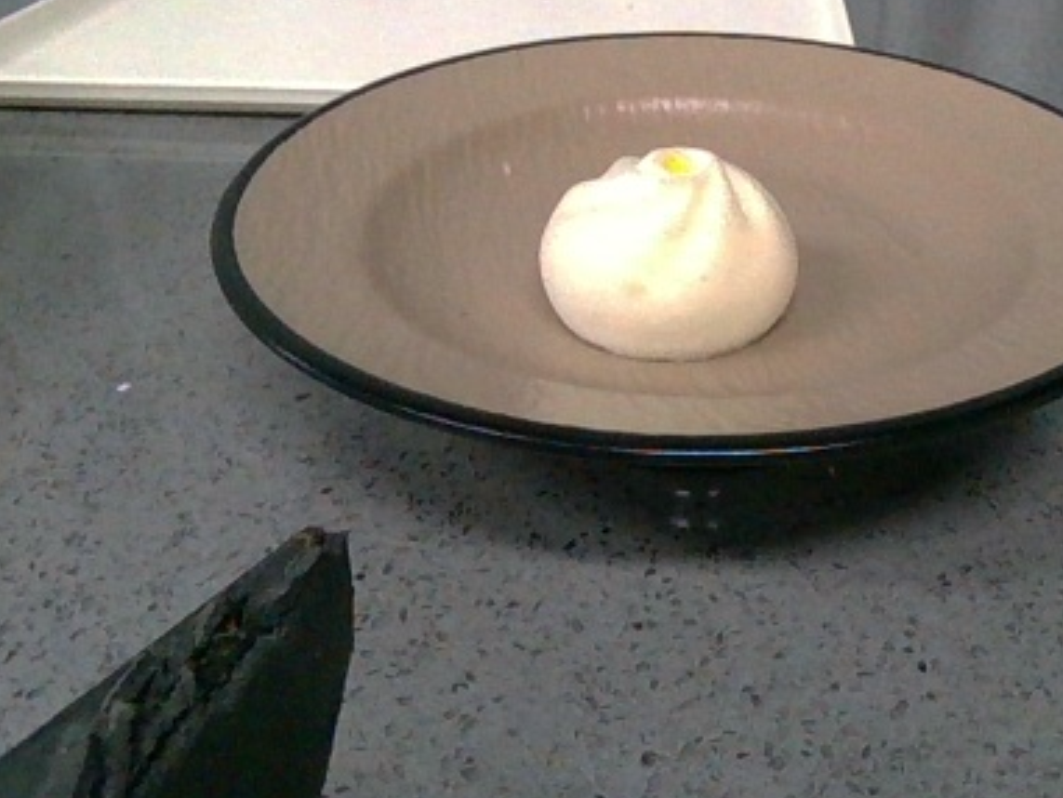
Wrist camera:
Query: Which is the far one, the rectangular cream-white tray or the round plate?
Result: It would be the rectangular cream-white tray.
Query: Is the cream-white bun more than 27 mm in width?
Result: yep
